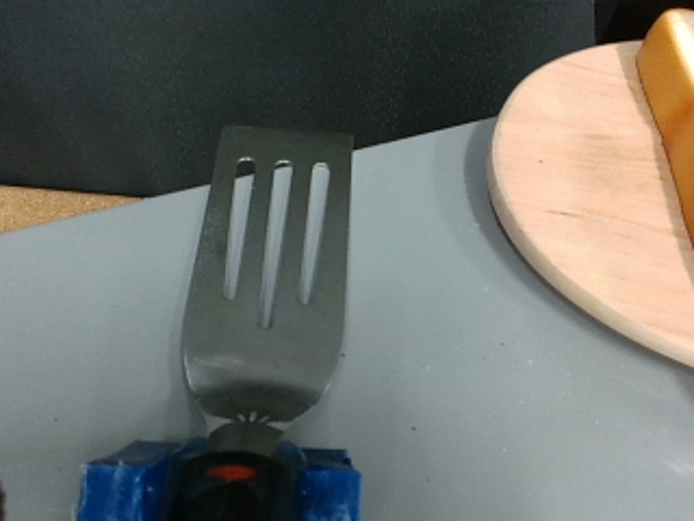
The point at (593, 272) — depth? (in millimetres) No need to be exact. Just the number.
Answer: 179
What's the camera depth reading for the point at (395, 250)? (in millimetres) No need to be exact. Just the number.
Answer: 195
Which sits further from the lens, the point at (33, 413) or the point at (426, 57)?
Answer: point at (426, 57)
Estimate the camera's range to the point at (660, 498). (in millimetres) No need to be exact. Just the number.
Answer: 170
